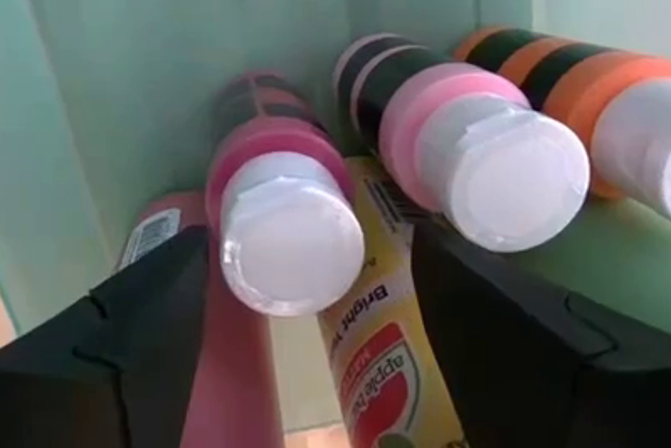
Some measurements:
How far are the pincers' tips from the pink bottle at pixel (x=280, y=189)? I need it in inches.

0.7 in

